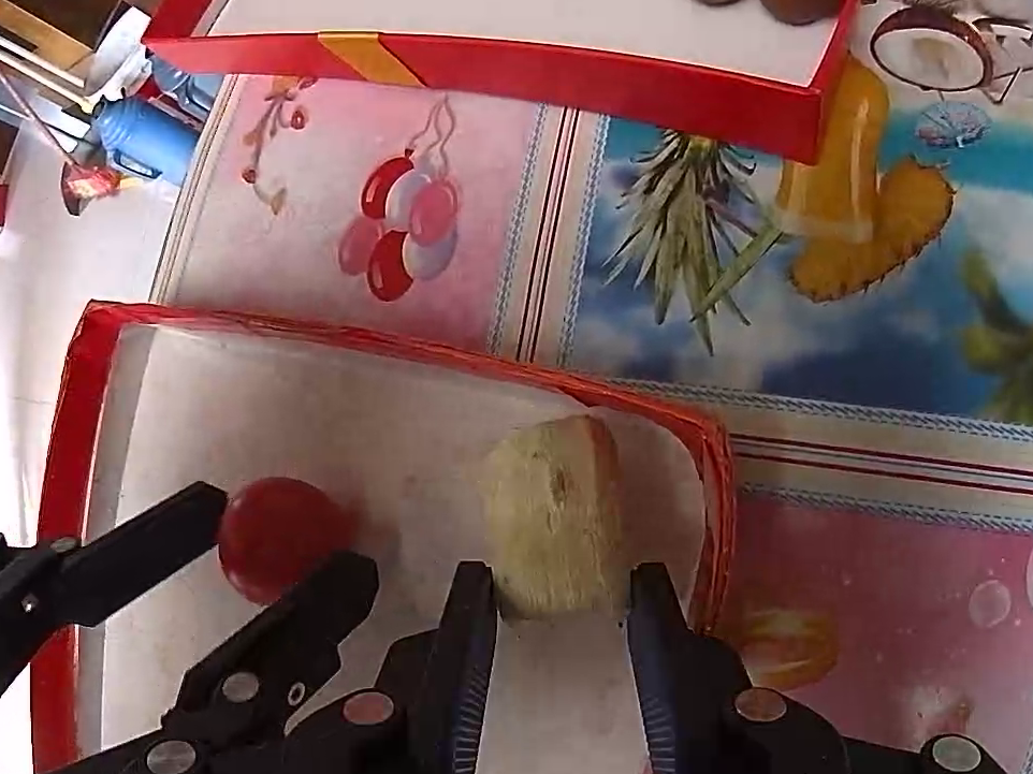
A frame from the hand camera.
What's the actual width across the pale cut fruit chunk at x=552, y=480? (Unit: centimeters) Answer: about 2.4 centimeters
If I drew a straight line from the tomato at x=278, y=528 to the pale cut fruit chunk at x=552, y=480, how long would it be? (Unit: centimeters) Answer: about 7.2 centimeters
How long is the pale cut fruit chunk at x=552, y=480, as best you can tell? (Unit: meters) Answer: about 0.034 meters
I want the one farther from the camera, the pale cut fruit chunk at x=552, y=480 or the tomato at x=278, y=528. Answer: the tomato
